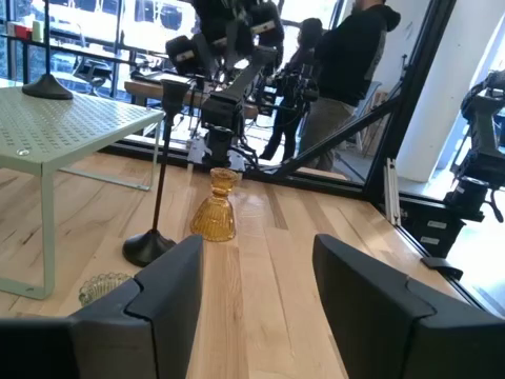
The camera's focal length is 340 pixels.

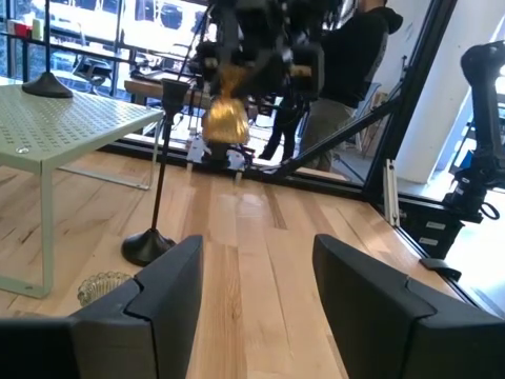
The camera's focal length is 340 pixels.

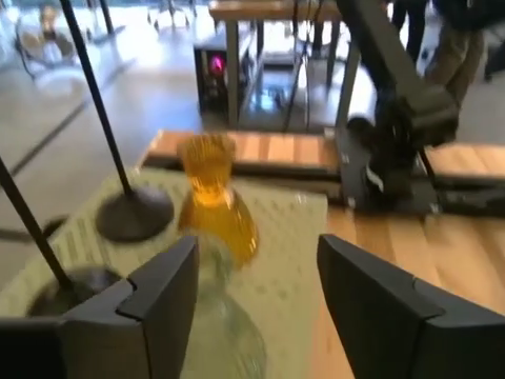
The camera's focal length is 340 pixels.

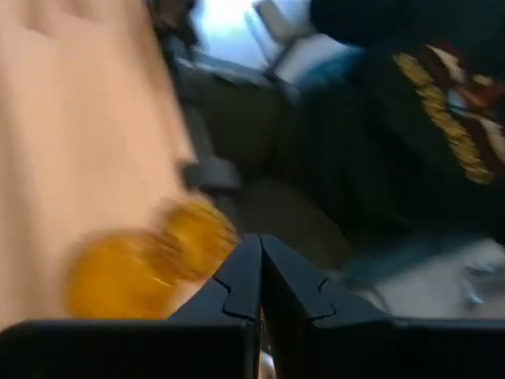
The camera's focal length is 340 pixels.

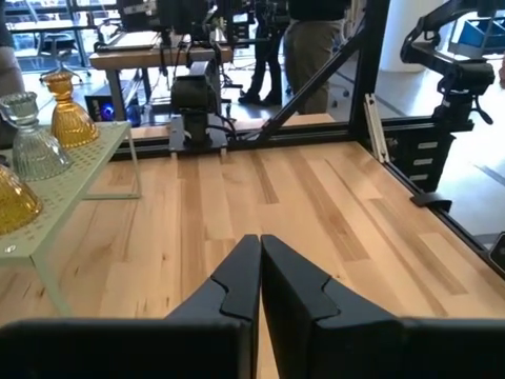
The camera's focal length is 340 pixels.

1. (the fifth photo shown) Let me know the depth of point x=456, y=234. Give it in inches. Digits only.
21.4
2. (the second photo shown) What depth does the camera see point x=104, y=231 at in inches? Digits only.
18.0
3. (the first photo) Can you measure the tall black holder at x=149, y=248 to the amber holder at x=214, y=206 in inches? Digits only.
5.0
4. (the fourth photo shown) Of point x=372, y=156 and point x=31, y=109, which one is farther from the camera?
point x=372, y=156
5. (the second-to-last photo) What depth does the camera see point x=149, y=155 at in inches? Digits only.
10.9
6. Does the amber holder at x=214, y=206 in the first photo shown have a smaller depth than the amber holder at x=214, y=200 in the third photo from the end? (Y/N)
N.
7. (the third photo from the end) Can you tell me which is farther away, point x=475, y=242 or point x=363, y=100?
point x=363, y=100
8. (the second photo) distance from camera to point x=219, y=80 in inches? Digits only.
17.0
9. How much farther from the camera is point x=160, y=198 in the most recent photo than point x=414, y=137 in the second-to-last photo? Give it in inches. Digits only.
7.2
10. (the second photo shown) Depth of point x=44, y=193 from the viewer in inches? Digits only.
11.1
